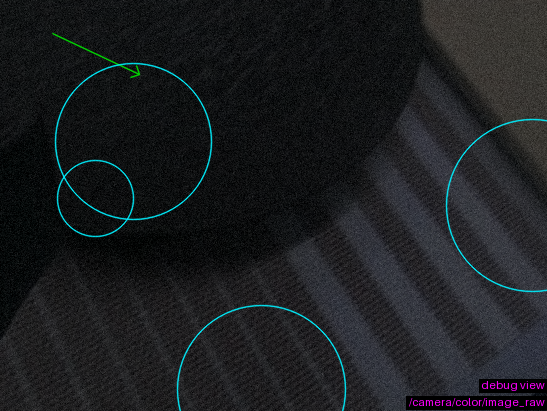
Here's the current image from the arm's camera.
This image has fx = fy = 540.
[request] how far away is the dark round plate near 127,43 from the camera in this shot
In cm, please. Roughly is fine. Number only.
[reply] 20
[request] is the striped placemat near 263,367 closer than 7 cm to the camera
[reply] nope
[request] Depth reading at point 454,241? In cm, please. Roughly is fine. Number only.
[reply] 20
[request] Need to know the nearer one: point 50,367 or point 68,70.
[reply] point 50,367
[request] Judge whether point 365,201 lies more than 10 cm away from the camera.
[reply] yep
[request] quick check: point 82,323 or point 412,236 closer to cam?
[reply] point 82,323
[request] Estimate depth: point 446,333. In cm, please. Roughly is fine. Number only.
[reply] 18
